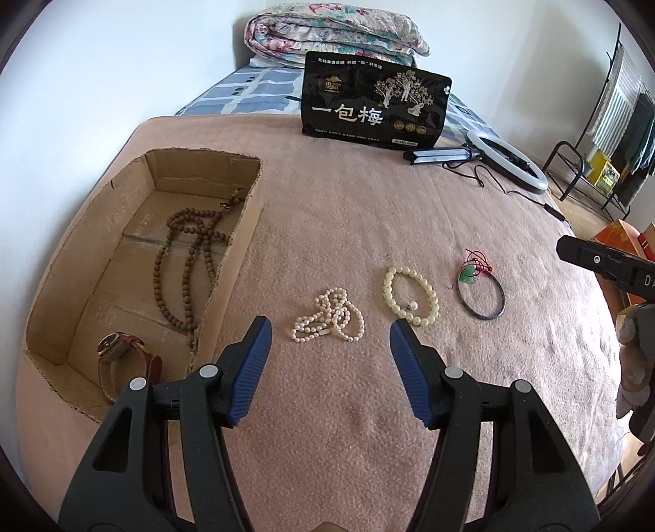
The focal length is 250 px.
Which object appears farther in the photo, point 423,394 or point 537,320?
point 537,320

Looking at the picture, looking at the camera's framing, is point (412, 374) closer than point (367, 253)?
Yes

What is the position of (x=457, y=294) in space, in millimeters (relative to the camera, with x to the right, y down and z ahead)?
(135, 38, 239)

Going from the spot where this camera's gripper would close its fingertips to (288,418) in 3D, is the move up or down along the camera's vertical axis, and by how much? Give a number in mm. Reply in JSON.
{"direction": "down", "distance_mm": 82}

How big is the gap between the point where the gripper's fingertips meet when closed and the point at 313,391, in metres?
0.078

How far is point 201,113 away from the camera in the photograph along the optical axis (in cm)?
45.7

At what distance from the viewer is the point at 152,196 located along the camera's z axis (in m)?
0.257

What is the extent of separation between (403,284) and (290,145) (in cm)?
27.6

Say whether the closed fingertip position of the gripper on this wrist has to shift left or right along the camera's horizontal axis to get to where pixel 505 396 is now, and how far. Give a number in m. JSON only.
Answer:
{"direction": "right", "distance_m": 0.061}

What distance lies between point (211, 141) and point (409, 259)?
1.164 ft

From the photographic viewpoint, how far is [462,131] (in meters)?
0.583

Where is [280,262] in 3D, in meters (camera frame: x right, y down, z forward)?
(-0.046, 0.004, 0.237)

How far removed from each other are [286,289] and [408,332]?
142 millimetres

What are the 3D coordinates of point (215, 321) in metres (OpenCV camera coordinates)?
(-0.081, 0.045, 0.164)

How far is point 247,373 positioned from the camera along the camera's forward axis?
0.080 m

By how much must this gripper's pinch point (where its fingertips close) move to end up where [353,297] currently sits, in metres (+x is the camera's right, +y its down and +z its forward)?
(0.022, 0.000, 0.094)

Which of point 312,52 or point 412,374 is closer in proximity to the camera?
point 412,374

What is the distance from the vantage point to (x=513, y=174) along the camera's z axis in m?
0.416

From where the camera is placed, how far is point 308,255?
246 millimetres

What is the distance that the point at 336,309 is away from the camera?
0.211 m

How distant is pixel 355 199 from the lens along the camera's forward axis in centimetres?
30.5

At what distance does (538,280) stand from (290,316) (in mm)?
337

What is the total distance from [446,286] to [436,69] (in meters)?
1.565

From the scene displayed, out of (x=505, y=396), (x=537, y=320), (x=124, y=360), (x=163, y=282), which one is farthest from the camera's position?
(x=537, y=320)

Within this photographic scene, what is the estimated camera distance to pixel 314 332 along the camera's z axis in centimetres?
20.0

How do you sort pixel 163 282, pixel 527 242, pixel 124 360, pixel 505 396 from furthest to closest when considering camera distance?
pixel 527 242
pixel 163 282
pixel 124 360
pixel 505 396

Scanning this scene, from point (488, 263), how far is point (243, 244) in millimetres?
281
